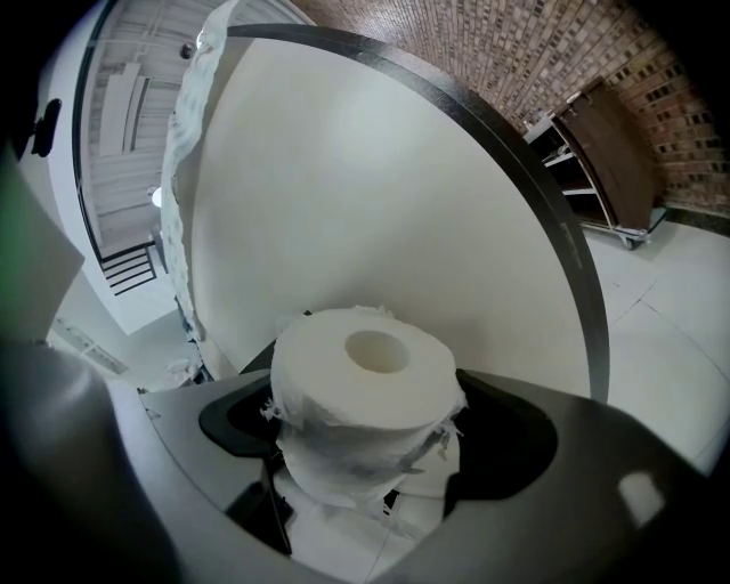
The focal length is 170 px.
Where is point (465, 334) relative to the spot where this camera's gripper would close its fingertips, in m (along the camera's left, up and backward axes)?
(-0.092, 0.012, -0.023)

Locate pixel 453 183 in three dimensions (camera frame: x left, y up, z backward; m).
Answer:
(-0.057, 0.067, -0.095)

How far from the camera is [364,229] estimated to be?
133 millimetres

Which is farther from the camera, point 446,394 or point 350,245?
point 350,245

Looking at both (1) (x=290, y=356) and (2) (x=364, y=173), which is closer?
(1) (x=290, y=356)

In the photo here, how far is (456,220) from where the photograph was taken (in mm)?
103

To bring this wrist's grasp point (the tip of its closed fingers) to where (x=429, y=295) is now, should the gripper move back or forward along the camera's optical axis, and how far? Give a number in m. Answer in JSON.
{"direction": "forward", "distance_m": 0.025}

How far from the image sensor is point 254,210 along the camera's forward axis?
17.6 cm

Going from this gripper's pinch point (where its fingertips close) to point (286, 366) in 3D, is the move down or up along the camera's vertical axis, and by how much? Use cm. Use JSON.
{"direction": "up", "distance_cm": 2.1}

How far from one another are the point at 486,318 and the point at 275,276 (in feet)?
0.744

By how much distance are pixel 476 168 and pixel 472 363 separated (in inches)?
6.18

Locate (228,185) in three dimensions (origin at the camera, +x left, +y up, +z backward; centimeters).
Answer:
(19.0, 14.0, -18.3)

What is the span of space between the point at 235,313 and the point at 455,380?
0.398 metres

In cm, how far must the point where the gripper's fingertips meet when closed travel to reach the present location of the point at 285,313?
15.4

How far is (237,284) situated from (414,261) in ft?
0.948

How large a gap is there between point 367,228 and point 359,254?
0.023 m

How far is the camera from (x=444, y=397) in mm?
60

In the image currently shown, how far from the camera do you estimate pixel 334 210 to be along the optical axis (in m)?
0.136

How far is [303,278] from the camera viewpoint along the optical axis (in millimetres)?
181

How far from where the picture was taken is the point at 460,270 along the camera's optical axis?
11.4 cm

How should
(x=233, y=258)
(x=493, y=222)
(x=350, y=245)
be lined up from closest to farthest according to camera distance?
(x=493, y=222) → (x=350, y=245) → (x=233, y=258)

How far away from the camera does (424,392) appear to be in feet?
0.198

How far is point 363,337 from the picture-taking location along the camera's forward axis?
83 millimetres

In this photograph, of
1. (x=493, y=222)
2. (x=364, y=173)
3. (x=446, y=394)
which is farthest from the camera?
(x=364, y=173)

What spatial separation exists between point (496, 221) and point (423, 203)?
0.050 metres

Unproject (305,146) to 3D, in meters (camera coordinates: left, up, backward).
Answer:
(0.053, 0.123, -0.123)
